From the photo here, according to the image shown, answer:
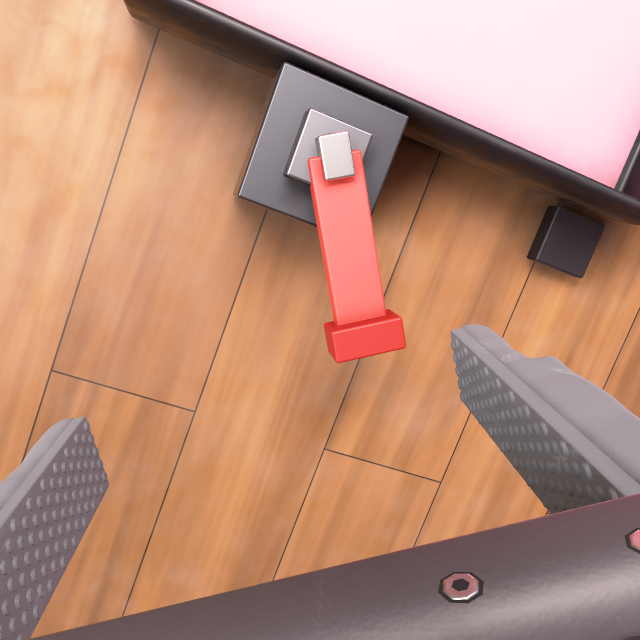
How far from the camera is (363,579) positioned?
69 mm

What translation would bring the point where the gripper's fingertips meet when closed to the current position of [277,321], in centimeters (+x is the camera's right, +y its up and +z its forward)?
(-2.3, 2.6, 32.9)

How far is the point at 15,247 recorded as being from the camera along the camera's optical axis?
18.29 inches

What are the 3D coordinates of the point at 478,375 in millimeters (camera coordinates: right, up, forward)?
(42, -15, 158)

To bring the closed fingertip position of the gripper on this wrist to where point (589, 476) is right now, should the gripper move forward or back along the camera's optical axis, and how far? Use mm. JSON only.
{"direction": "back", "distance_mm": 83}

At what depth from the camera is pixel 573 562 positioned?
64mm

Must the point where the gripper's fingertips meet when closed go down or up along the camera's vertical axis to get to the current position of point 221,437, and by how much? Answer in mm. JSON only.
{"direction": "down", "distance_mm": 75}

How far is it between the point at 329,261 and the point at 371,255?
0.028 m

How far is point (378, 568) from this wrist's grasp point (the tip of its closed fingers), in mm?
115

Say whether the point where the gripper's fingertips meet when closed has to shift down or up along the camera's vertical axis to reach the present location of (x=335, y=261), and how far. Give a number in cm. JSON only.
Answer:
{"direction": "up", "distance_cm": 6.4}

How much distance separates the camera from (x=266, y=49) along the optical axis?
0.391 meters

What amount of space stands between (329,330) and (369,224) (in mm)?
73

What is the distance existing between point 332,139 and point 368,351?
13.4 cm

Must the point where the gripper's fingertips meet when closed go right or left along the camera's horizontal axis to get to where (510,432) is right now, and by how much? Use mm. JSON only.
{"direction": "right", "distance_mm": 57}

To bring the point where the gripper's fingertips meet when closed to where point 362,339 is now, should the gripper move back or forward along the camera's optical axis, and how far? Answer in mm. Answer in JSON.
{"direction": "forward", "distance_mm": 205}

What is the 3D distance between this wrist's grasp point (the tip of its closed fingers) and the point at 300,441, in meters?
0.364

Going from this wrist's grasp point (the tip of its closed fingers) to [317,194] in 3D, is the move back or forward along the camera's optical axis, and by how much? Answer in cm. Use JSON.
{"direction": "forward", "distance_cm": 19.3}

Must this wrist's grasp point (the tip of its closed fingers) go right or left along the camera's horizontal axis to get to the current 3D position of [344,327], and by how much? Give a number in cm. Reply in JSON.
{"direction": "right", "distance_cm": 2.9}

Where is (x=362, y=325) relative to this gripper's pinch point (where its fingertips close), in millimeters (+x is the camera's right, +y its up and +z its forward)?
(40, 23, 204)

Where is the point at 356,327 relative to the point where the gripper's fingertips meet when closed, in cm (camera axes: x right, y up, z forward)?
(3.6, 2.2, 20.4)
